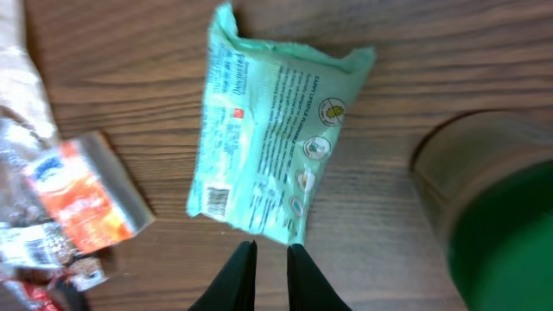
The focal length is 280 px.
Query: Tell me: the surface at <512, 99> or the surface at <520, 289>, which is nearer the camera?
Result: the surface at <520, 289>
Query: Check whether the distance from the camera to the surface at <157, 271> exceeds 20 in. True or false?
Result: false
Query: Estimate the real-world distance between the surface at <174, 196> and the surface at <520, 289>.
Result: about 7.2 in
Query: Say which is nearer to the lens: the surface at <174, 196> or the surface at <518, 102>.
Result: the surface at <518, 102>
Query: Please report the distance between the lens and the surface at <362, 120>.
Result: about 5.9 in
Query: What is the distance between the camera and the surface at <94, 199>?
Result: about 7.1 in
